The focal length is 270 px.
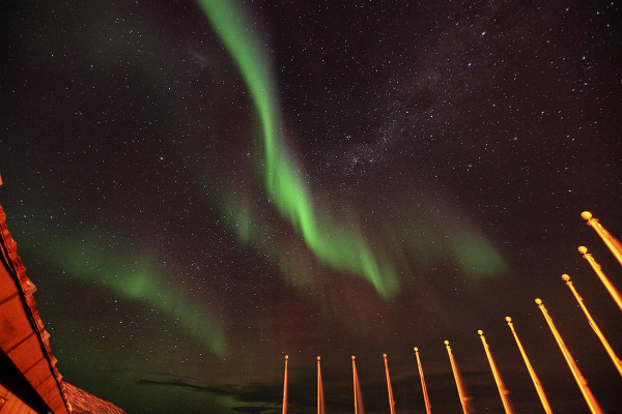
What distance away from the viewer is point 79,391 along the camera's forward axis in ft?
154

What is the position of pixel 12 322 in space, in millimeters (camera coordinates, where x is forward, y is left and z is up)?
(3084, 3447, -1337)

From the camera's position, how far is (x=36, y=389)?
13.5 ft

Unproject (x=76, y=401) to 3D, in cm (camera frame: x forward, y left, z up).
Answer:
(4041, 3558, -2945)

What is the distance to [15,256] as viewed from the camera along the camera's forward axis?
286 centimetres

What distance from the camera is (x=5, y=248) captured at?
2.74 metres

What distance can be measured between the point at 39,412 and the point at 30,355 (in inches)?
88.2

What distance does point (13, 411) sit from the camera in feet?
13.4

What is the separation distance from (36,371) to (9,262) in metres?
2.28

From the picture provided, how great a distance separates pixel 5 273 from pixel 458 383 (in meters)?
27.3

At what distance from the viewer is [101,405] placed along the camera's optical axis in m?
46.9

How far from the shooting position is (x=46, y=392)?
14.5 feet

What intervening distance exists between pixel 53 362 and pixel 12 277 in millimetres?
2219

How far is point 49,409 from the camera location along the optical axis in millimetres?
4766

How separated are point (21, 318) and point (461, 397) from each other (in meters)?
26.8

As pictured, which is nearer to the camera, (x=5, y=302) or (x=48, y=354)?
(x=5, y=302)

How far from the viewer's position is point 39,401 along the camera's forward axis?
4469 millimetres

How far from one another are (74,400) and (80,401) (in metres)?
2.38

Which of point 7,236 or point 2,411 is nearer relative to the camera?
point 7,236

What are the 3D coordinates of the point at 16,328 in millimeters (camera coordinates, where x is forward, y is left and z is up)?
(3154, 3488, -1441)
